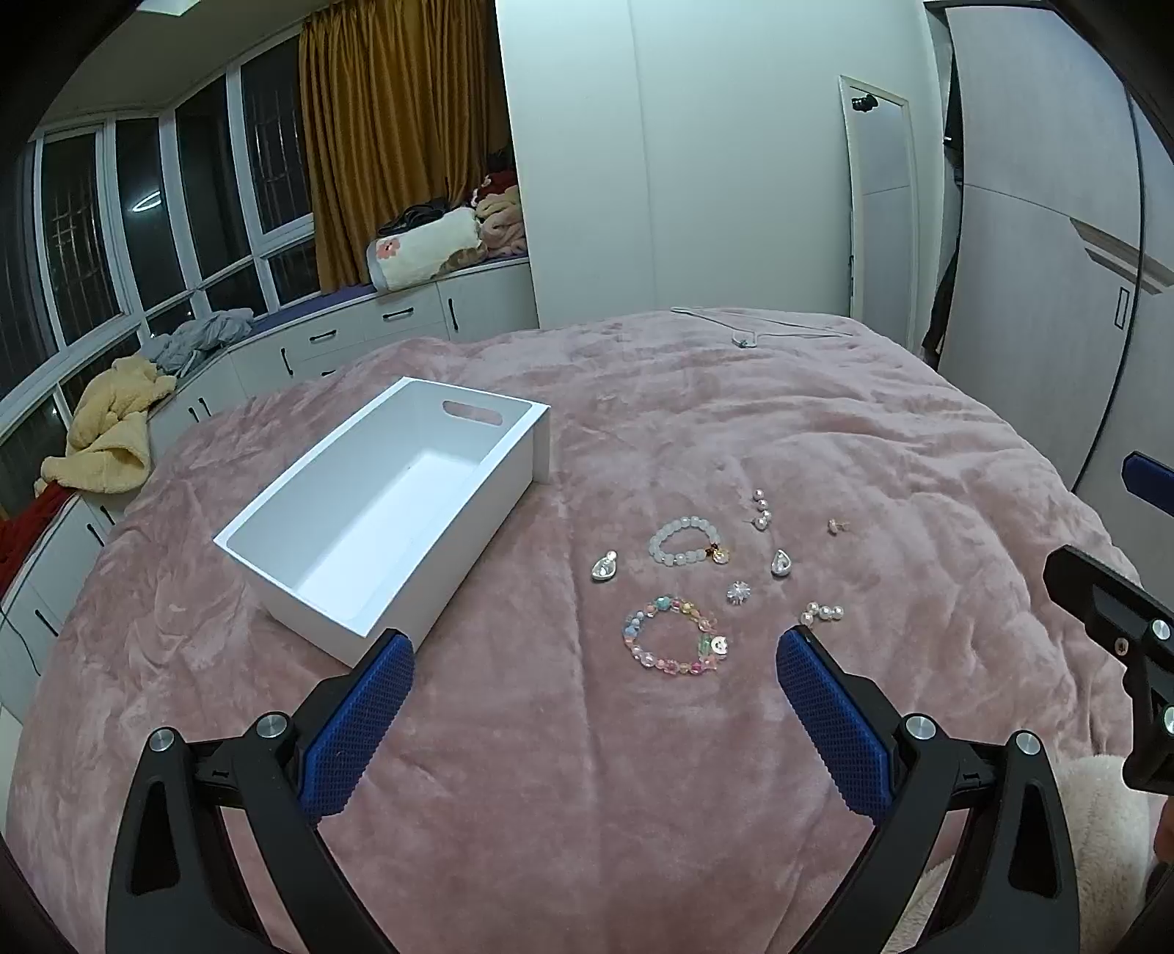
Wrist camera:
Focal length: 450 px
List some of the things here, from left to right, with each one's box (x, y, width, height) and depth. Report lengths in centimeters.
white storage box: [214, 378, 336, 288]; 43.4 cm
colorful bead bracelet: [623, 595, 105, 80]; 33.6 cm
white bead bracelet: [648, 515, 81, 52]; 40.9 cm

